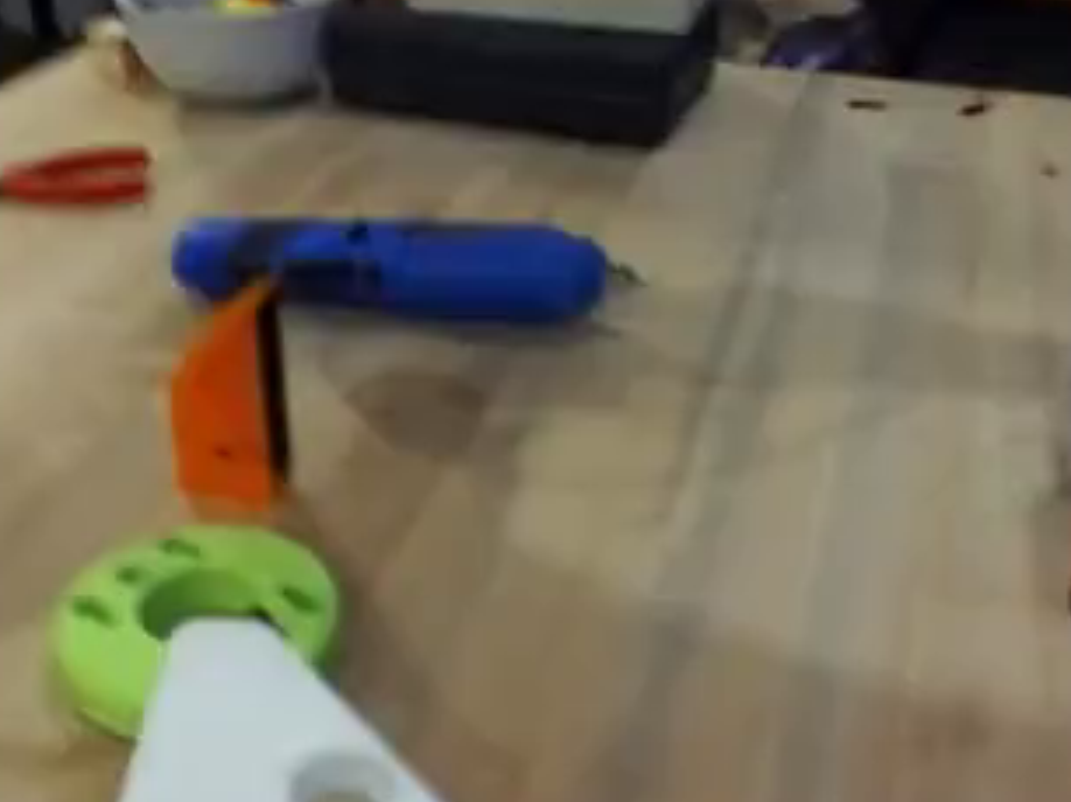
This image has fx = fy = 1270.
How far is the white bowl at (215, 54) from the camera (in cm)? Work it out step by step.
Physical size ≈ 12.1 cm
Edges: (127, 26), (320, 26)
Size in the image = 320 - 127 = 193 px
Depth = focal length × physical size / size in the image = 1270 × 12.1 / 193 = 79.6 cm
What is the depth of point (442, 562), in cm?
45.6
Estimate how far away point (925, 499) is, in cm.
49.2
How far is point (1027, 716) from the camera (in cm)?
40.0
